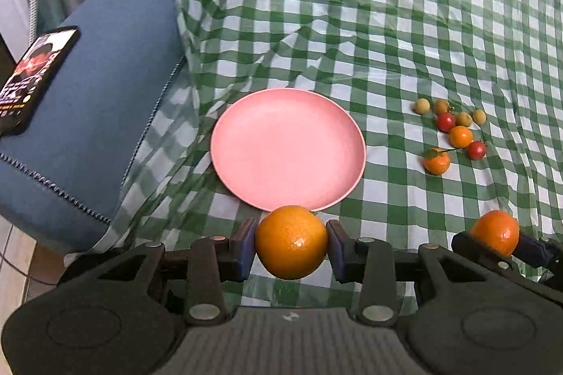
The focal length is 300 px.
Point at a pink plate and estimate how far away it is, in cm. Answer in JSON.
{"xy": [288, 149], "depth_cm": 39.3}
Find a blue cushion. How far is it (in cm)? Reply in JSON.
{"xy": [97, 112], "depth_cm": 25.9}
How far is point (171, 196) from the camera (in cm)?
32.2
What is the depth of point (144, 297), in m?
0.059
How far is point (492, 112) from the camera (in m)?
0.482
